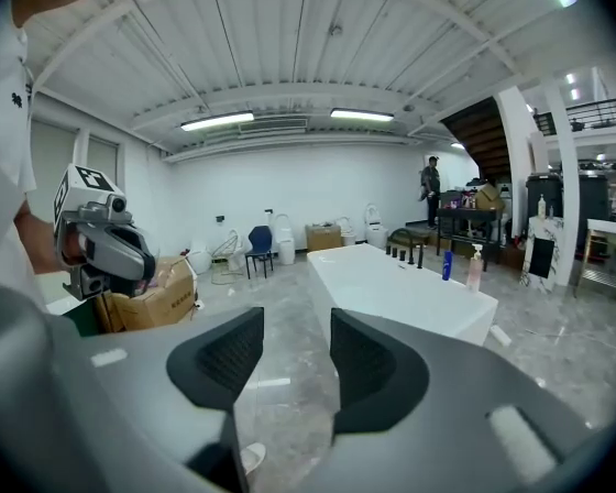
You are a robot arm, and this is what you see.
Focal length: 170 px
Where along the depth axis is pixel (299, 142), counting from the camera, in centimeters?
335.6 centimeters, roughly.
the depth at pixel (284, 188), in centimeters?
Around 365.4 centimeters.
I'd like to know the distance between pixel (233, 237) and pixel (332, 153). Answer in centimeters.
Roughly 304.5 centimeters.
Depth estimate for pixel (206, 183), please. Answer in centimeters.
329.5 centimeters or so.
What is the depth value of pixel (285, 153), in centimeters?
Depth: 347.9 centimeters.
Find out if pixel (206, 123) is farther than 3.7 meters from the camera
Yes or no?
no
